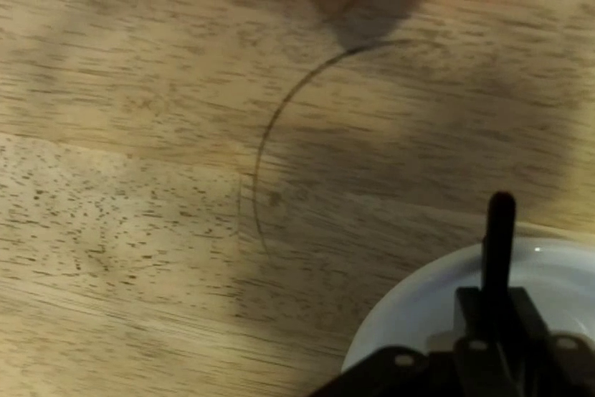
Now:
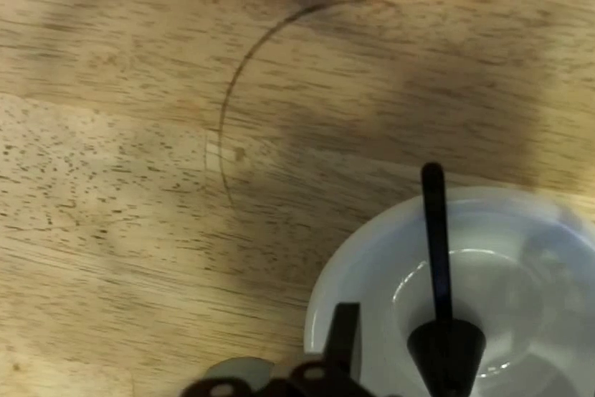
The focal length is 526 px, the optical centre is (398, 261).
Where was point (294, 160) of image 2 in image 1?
[332, 205]
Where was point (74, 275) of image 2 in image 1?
[102, 321]
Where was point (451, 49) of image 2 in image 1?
[500, 91]
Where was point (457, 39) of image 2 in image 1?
[507, 80]
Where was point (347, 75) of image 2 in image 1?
[389, 117]
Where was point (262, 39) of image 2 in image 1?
[301, 82]
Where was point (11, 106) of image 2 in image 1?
[43, 151]
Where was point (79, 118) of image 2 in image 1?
[112, 163]
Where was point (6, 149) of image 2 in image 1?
[37, 194]
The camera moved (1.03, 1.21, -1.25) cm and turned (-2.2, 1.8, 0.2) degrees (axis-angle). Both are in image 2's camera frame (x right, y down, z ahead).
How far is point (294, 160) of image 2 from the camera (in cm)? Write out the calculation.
Same point in image 1: (332, 205)
Lens distortion: small
With the camera's turn undone = (332, 205) rotated by (2.2, -1.8, -0.2) degrees = (315, 184)
Disparity in y = 184 - 160 = 24 px
Pixels from centre = 184 - 261 = -77 px
Depth = (focal length * move down - pixels from centre * move ahead) / disparity = (526 * 1.21 - (-77) * (-1.25)) / 24 = (636.46 - 96.25) / 24 = 540.21 / 24 = 22.5 cm
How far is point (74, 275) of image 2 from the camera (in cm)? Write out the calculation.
Same point in image 1: (102, 321)
Lens distortion: small
With the camera's turn undone = (102, 321) rotated by (2.2, -1.8, -0.2) degrees = (81, 303)
Disparity in y = 303 - 275 = 28 px
Pixels from centre = 303 - 261 = 42 px
Depth = (focal length * move down - pixels from centre * move ahead) / disparity = (526 * 1.21 - 42 * (-1.25)) / 28 = (636.46 - (-52.5)) / 28 = 688.96 / 28 = 24.6 cm
